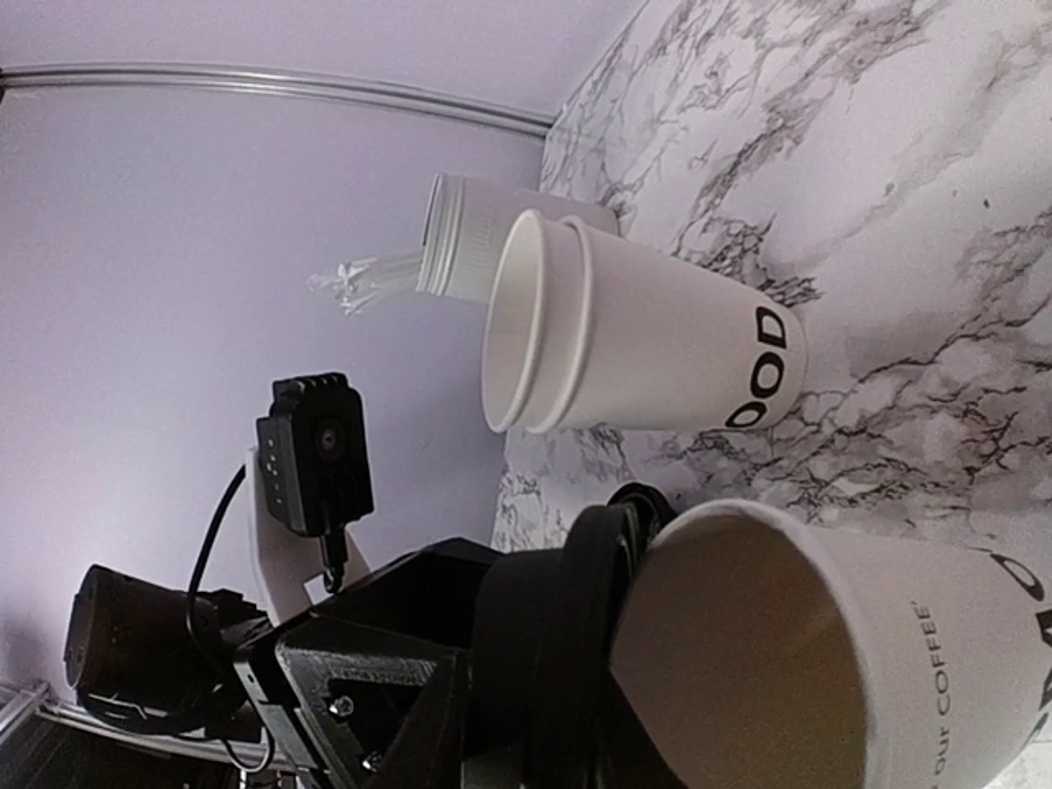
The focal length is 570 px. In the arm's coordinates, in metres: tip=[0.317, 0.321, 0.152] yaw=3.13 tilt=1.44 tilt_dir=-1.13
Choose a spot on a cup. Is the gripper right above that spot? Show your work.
Cup: at (791, 656)
Going straight down, the gripper lands at: (959, 632)
Offset right in the picture ~ -0.009 m
Offset up in the picture ~ 0.003 m
Picture right, in the arm's axes = (cos(yaw), sin(yaw)) = (cos(3.13), sin(3.13)) = (-1.000, 0.012)
Picture up, in the arm's axes = (-sin(yaw), cos(yaw)) = (-0.012, -1.000)
Move = offset right * picture right + offset up * picture up = -0.009 * (-1.000, 0.012) + 0.003 * (-0.012, -1.000) = (0.009, -0.003) m
Target = tip + move = (0.317, 0.321) + (0.009, -0.003) = (0.326, 0.318) m
Distance to move = sqrt(0.009**2 + (-0.003)**2) = 0.009 m
Lined up (within 0.02 m)? 0.009 < 0.02, so yes
